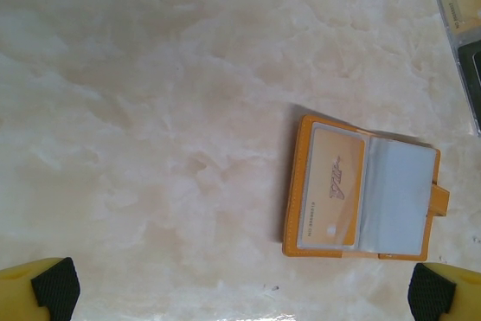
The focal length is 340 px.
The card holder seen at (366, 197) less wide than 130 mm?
Yes

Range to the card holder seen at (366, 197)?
Around 275 mm

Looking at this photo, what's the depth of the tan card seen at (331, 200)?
Around 260 mm

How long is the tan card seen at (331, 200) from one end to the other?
Around 89 mm

